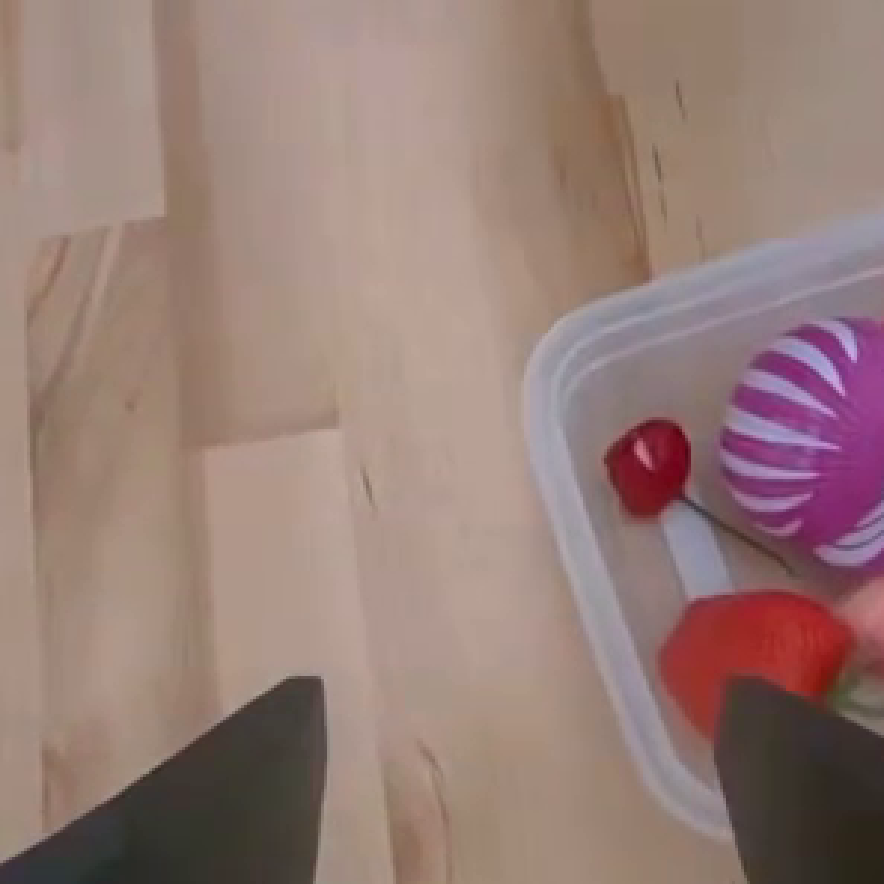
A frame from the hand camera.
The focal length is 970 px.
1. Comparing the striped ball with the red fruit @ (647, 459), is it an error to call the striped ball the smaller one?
yes
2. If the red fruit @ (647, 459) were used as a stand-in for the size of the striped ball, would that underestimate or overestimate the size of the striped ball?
underestimate
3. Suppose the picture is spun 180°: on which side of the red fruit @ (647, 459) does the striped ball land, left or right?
left
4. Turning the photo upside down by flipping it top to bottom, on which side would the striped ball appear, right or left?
right
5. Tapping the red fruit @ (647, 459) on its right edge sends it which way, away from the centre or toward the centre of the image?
toward the centre
